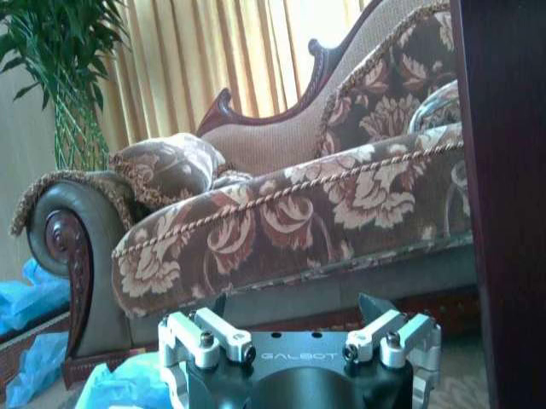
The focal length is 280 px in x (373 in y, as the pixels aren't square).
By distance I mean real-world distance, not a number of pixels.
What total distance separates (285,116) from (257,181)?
99.6cm

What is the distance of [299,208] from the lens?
2.260 feet

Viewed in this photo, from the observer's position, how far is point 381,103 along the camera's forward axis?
1229mm

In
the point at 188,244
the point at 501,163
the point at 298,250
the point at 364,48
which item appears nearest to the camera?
the point at 501,163

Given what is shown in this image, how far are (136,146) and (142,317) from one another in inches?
17.52

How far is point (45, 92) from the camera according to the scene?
1918 millimetres

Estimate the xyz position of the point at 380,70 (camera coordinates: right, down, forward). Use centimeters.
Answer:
(48.5, -48.3, 127.4)

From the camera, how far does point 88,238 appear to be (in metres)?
0.869

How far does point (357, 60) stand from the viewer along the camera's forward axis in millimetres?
1548

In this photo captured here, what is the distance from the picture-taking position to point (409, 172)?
2.110ft

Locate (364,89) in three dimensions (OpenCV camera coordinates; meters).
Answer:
(0.407, -0.412, 1.266)

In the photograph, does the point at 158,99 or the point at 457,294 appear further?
the point at 158,99

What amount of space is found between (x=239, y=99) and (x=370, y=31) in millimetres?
1159

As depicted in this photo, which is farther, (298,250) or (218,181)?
(218,181)

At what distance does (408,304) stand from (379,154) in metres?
0.317

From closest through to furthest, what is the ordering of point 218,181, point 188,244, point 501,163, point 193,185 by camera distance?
point 501,163, point 188,244, point 193,185, point 218,181

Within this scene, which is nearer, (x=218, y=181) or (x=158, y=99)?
(x=218, y=181)

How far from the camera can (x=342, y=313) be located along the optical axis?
2.532 ft

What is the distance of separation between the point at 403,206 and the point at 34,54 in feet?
7.800

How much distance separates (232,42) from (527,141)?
2.269m

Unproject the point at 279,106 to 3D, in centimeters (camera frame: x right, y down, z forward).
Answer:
(2.9, -63.3, 227.3)

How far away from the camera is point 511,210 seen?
347 mm

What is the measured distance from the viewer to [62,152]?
69.43 inches
